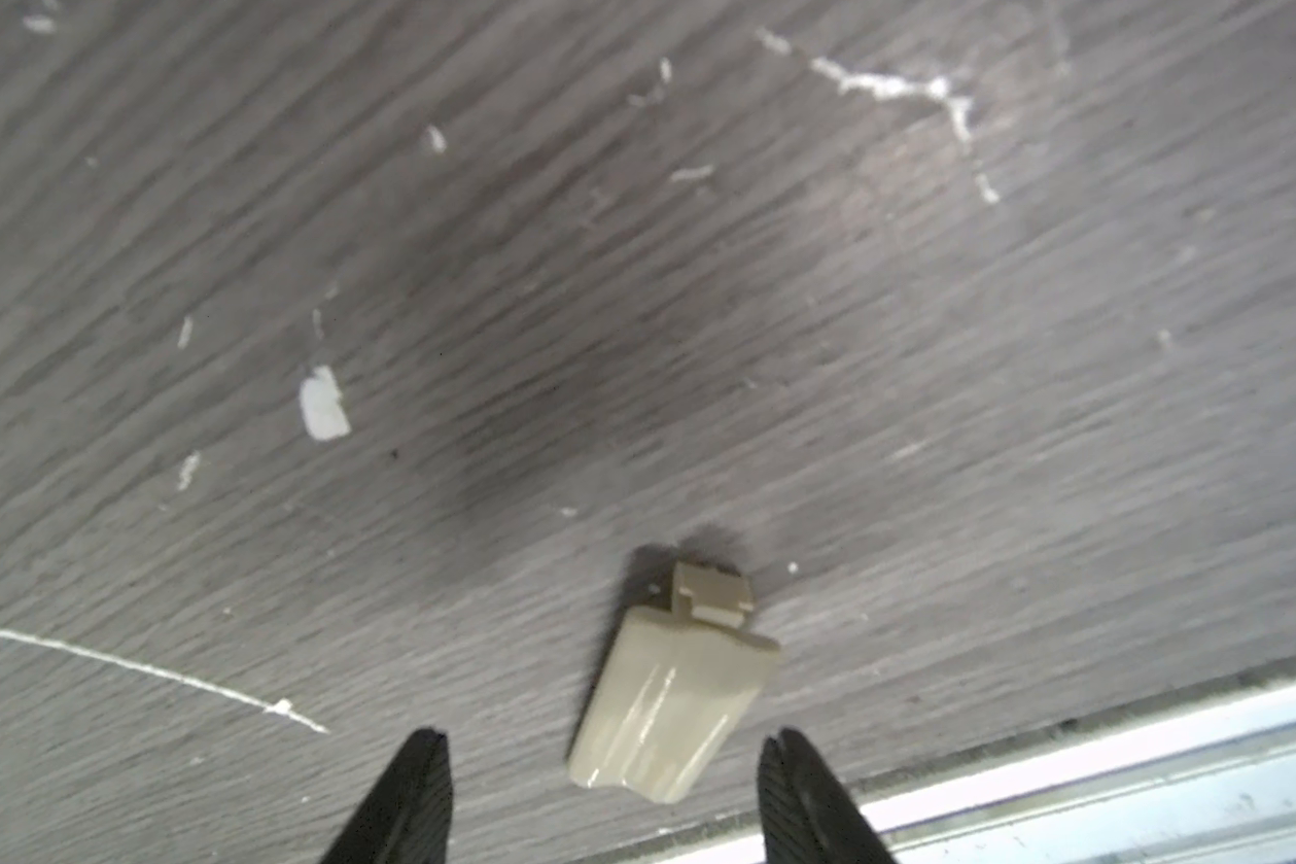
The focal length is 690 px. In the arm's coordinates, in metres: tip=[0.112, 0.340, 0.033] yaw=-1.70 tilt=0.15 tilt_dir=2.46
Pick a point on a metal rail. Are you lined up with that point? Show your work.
Metal rail: at (1164, 761)
Spot straight below the gripper: (608, 659)
Gap right in the picture ≈ 0.104 m
Gap up in the picture ≈ -0.035 m
Picture right, in the arm's axes = (cos(yaw), sin(yaw)) = (cos(-1.70), sin(-1.70)) = (-0.129, -0.992)
Picture up, in the arm's axes = (-sin(yaw), cos(yaw)) = (0.992, -0.129)
Move = gap right × picture right + gap up × picture up = 0.104 × (-0.129, -0.992) + (-0.035) × (0.992, -0.129) = (-0.048, -0.099) m
New position = tip + move = (0.112, 0.340) + (-0.048, -0.099) = (0.064, 0.241) m
Length of the move = √((-0.048)² + (-0.099)²) = 0.110 m
Lined up (within 0.02 m)? 0.110 ≥ 0.02, so no
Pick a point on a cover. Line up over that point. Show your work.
Cover: at (670, 697)
Spot straight below the gripper: (608, 659)
Gap right in the picture ≈ 0.010 m
Gap up in the picture ≈ -0.008 m
Picture right, in the arm's axes = (cos(yaw), sin(yaw)) = (cos(-1.70), sin(-1.70)) = (-0.129, -0.992)
Picture up, in the arm's axes = (-sin(yaw), cos(yaw)) = (0.992, -0.129)
Move = gap right × picture right + gap up × picture up = 0.010 × (-0.129, -0.992) + (-0.008) × (0.992, -0.129) = (-0.009, -0.009) m
New position = tip + move = (0.112, 0.340) + (-0.009, -0.009) = (0.103, 0.331) m
Length of the move = √((-0.009)² + (-0.009)²) = 0.013 m
Lined up before the move (within 0.02 m)? 0.013 < 0.02, so yes
